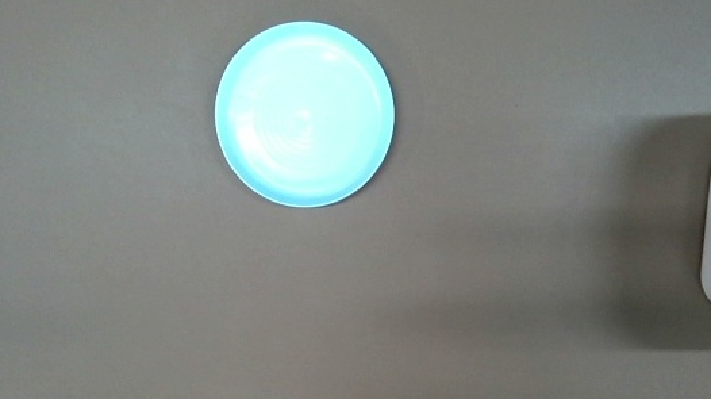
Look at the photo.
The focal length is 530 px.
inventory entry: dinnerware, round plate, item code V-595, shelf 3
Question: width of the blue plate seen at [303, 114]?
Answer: 18.8 cm

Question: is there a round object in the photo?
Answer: yes, there is

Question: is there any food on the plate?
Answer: no, the plate is empty.

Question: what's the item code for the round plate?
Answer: V-595

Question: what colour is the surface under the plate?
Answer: the surface is grey.

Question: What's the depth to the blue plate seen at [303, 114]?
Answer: 55.2 cm

